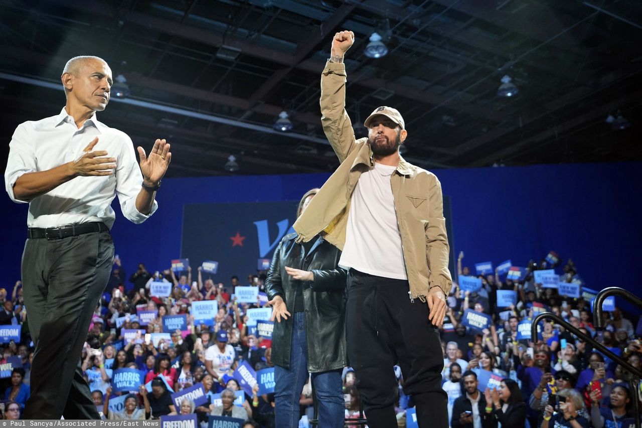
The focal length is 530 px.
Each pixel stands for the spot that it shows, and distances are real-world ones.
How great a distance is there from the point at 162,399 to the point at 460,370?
3.34 meters

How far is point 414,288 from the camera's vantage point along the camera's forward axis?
6.84ft

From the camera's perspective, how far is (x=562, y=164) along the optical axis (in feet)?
36.3

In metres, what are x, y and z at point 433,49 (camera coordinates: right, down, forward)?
(2.01, -2.94, 9.44)

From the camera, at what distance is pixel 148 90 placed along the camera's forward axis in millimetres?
10883

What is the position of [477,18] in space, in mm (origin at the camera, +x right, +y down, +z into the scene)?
(2483, -3100, 8375)

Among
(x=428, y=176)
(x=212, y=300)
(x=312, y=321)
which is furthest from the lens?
(x=212, y=300)

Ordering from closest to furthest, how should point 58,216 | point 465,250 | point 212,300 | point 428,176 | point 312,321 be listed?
point 58,216 < point 428,176 < point 312,321 < point 212,300 < point 465,250

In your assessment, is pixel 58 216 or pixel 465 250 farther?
pixel 465 250

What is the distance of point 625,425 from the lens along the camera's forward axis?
495cm

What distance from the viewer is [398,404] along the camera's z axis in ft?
18.9

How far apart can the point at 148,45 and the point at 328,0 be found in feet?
11.0

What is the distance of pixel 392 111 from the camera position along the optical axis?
7.84ft

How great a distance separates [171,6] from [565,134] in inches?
361

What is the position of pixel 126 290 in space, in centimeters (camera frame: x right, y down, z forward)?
(-409, 161, 1109)

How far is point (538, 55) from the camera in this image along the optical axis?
9391mm

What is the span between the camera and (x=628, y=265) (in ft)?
34.0

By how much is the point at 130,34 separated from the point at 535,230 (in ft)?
28.1

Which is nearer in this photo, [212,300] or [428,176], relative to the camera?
[428,176]

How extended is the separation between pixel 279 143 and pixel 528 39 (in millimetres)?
6500

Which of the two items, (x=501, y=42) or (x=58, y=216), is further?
(x=501, y=42)

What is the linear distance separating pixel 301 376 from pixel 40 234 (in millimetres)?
1460

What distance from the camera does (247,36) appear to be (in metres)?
9.01
